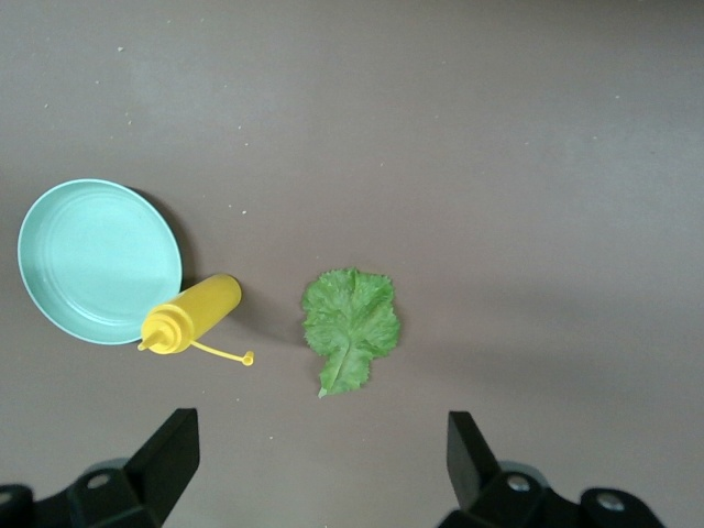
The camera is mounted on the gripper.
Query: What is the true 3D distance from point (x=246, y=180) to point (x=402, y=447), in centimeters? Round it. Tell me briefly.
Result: Roughly 39 cm in a straight line.
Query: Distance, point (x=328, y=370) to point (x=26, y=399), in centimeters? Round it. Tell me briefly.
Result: Best guess: 42 cm.
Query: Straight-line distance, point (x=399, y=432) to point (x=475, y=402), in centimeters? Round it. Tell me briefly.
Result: I'd say 10 cm.
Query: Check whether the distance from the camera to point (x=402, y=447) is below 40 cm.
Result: No.
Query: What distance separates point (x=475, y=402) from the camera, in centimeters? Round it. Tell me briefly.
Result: Somewhere near 53 cm.
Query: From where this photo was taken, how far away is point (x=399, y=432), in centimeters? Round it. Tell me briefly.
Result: Its depth is about 54 cm.
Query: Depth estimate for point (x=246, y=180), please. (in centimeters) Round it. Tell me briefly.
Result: Roughly 49 cm from the viewpoint.
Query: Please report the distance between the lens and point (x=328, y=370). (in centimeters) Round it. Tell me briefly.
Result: Depth: 51 cm.
